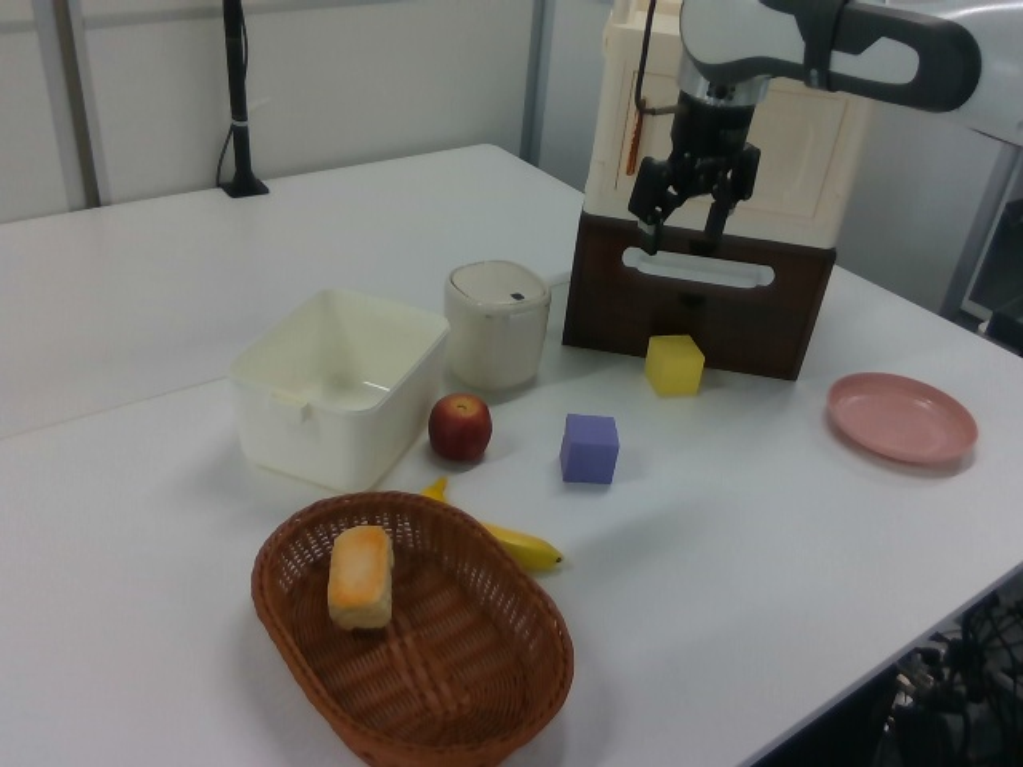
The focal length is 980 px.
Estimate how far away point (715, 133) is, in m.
0.930
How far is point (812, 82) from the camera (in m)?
0.718
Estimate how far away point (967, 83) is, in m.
0.642
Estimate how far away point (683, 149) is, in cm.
95.3
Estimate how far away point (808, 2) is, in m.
0.702
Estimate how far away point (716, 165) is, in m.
0.986
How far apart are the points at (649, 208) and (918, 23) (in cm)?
35.3
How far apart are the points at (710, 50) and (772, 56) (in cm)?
5.5
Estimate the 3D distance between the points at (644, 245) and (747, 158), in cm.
13.9
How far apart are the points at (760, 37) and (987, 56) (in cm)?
16.5
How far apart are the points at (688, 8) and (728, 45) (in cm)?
4.9
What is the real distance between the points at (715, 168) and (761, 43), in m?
0.254
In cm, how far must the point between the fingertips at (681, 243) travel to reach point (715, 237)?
4.3
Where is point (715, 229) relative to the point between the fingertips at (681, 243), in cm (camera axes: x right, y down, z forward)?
3.9, -1.7, 1.3
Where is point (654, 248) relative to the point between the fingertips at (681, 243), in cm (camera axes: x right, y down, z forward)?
-3.4, 1.0, -3.5
